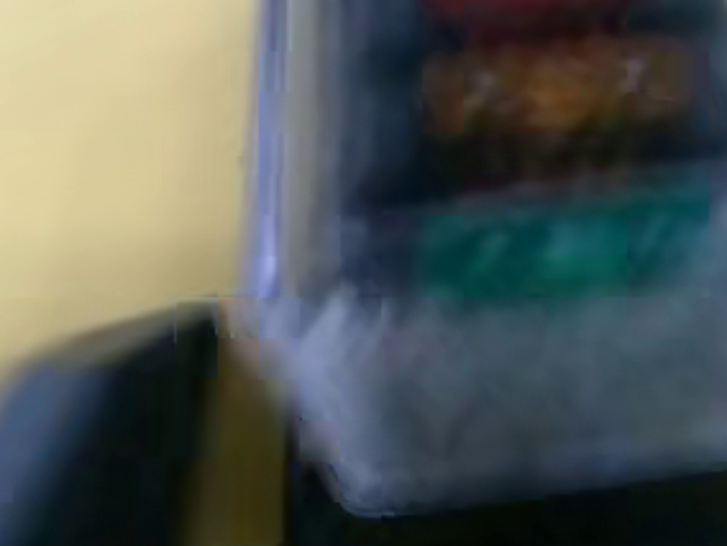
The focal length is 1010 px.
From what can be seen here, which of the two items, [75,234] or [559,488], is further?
[75,234]

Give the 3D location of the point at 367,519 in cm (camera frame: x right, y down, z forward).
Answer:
(0.0, 2.0, 8.2)

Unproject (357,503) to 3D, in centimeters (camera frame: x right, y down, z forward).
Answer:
(0.0, 1.8, 8.1)

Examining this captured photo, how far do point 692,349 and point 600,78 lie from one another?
0.082 feet

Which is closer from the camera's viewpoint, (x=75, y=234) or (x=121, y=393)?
(x=121, y=393)

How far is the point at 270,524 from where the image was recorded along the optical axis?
9.6cm

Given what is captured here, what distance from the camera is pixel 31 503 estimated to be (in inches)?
2.61

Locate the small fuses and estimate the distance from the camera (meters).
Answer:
(528, 78), 0.085 meters

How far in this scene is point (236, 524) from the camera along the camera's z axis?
0.096 m

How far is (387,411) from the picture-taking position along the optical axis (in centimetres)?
7.5

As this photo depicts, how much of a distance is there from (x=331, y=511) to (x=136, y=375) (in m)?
0.019

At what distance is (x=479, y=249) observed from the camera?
0.239 ft

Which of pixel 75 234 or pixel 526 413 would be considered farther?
pixel 75 234

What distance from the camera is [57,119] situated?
0.436 ft

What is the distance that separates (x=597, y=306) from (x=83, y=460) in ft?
0.123

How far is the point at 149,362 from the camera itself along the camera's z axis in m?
0.086

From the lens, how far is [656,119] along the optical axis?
8.0 centimetres
